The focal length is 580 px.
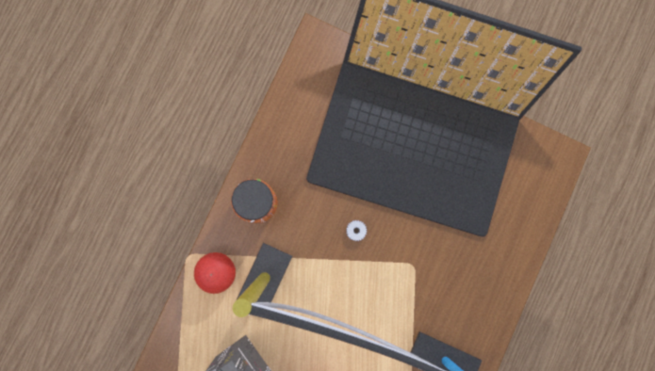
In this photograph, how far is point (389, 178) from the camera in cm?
101.8

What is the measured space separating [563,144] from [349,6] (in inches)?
35.34

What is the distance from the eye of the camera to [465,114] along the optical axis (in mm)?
1032

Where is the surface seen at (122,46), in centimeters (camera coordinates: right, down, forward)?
(-59.1, -40.3, 168.7)

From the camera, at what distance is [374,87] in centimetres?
102.9

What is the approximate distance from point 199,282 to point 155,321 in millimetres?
770

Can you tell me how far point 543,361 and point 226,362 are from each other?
118.6 centimetres

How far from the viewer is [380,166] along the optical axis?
1.019m

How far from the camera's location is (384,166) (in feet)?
3.344

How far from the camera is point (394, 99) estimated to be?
40.53 inches

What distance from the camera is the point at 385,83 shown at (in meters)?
1.031

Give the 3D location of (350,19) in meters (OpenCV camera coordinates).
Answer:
(0.068, -0.496, 1.724)

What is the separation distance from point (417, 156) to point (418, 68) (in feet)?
0.505

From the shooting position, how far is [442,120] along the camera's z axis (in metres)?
1.029

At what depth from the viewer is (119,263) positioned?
1.639 meters

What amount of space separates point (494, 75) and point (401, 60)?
155 mm

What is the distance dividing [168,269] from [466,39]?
3.626 ft

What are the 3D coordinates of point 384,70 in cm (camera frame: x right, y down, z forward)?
(10.0, -20.3, 101.6)
